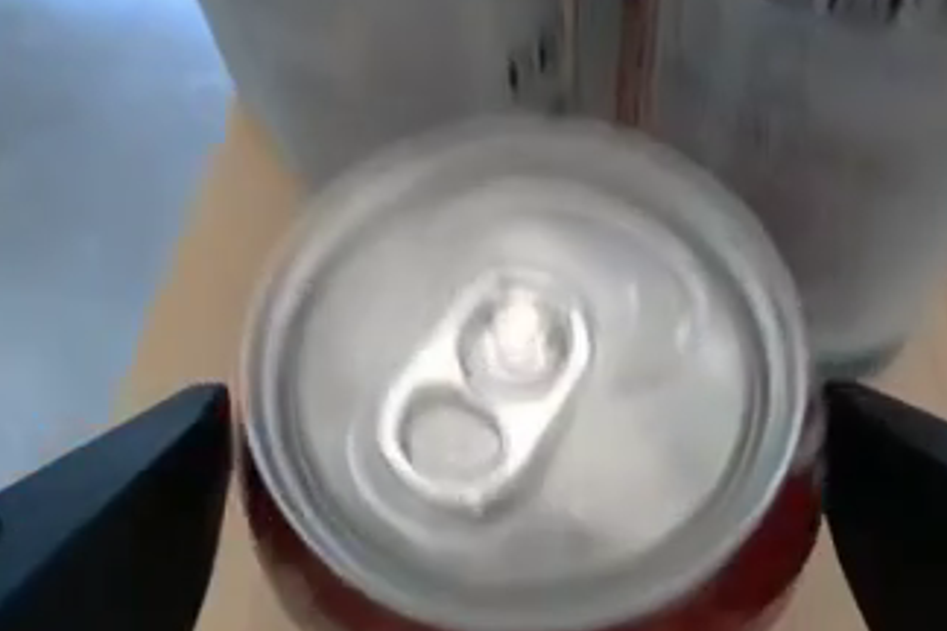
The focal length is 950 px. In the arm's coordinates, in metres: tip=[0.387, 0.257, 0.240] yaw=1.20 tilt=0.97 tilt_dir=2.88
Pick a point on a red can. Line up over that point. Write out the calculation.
Red can: pixel (533, 425)
Where the gripper would land: (508, 423)
Error right in the image: about 0.004 m
Error up in the image: about -0.011 m
Image right, in the arm's axes = (cos(yaw), sin(yaw)) = (cos(1.20), sin(1.20)) = (0.362, 0.932)
Image up, in the arm's axes = (-sin(yaw), cos(yaw)) = (-0.932, 0.362)
Move = error right * image right + error up * image up = 0.004 * (0.362, 0.932) + (-0.011) * (-0.932, 0.362) = (0.012, 0.000) m
Goal = tip + move = (0.387, 0.257) + (0.012, 0.000) = (0.399, 0.257) m
Distance to move = sqrt(0.012^2 + 0.000^2) = 0.012 m
Lined up before the move (within 0.02 m)? 0.012 < 0.02, so yes
